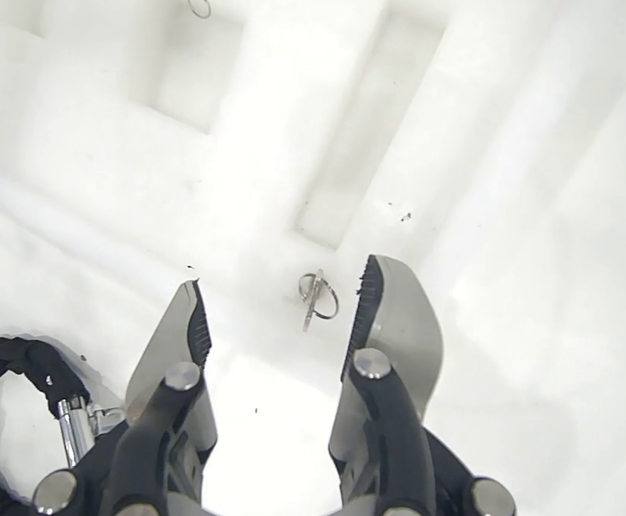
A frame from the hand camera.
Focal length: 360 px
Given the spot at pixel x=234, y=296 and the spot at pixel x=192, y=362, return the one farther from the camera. the spot at pixel x=234, y=296
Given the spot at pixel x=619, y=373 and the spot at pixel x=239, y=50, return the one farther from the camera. the spot at pixel x=619, y=373
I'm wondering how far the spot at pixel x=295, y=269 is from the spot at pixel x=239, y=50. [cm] approximately 8.9 cm
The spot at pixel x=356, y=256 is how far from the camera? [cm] approximately 14.7 cm
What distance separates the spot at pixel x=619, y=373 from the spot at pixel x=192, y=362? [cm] approximately 19.3 cm
